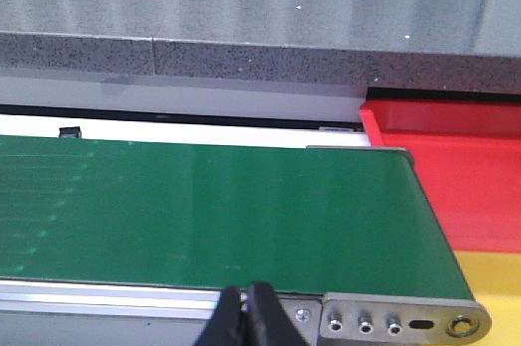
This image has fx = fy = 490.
how far is the hand from the red tray @ (486, 177) at the finger tips
Report lengths in cm.
=> 41.8 centimetres
